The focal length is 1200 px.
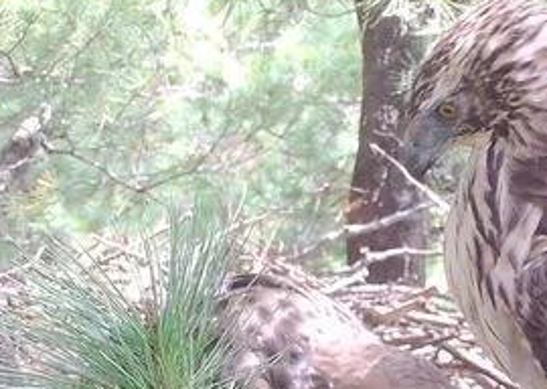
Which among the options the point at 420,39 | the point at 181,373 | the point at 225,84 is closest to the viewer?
the point at 181,373

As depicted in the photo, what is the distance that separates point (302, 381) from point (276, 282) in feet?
1.10

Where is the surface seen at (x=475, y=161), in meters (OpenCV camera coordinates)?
(0.40, -0.07, 2.40)

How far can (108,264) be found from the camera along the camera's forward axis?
296 centimetres

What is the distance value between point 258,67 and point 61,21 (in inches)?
58.3

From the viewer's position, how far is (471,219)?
93.4 inches

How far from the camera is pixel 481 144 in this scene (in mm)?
2367

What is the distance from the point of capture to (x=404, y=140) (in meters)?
2.34

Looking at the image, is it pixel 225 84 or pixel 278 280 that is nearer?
pixel 278 280

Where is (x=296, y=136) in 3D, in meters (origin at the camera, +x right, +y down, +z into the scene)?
(0.13, -0.32, 6.78)

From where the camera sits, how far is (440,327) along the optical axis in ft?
10.5

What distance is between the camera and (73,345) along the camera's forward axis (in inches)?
66.0

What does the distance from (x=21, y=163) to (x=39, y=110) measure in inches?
24.5

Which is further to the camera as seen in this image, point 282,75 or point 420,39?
point 282,75

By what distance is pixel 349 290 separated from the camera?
3.47 m

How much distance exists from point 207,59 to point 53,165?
1105mm

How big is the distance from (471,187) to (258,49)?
14.8ft

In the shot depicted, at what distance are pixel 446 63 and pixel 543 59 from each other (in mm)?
187

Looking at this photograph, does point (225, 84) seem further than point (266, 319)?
Yes

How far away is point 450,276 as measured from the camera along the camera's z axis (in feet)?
8.08

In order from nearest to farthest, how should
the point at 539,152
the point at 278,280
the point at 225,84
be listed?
the point at 539,152, the point at 278,280, the point at 225,84

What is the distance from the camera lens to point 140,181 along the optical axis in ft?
19.5

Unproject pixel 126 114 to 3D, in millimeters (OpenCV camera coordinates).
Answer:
(-733, -397, 6135)
